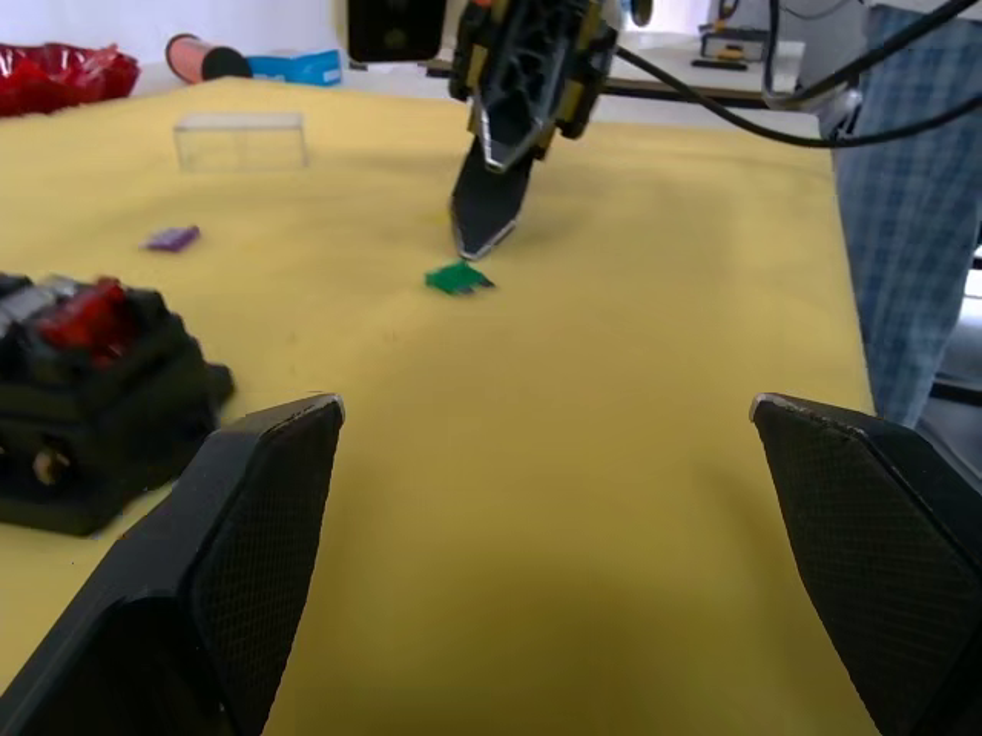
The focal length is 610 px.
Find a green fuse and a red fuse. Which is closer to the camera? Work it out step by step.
Green fuse: pixel (454, 279), depth ≈ 21.1 cm
Red fuse: pixel (97, 322), depth ≈ 12.2 cm
Compare the depths: 12.2 < 21.1
Closer: red fuse
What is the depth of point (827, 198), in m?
0.304
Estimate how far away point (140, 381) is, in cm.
12.7
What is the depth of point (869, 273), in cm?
77.7
